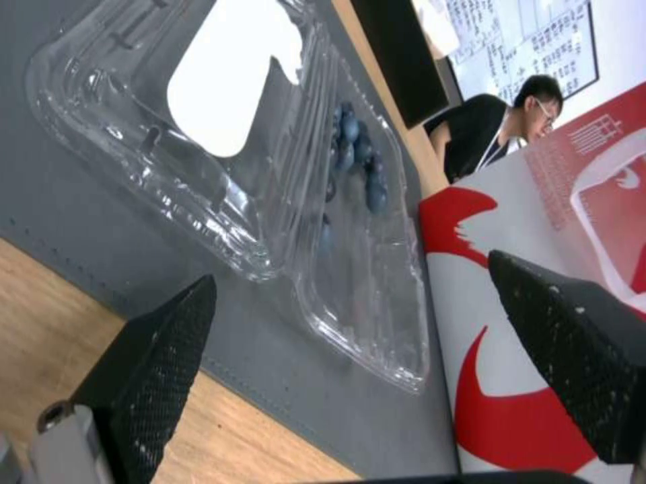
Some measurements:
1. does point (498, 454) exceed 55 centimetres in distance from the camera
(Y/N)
N
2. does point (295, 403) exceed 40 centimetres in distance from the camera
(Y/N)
N
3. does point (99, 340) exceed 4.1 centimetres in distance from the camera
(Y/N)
Y
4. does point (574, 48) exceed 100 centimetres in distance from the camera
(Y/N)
Y
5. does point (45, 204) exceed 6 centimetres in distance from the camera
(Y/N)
Y
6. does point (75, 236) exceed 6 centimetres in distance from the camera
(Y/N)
Y
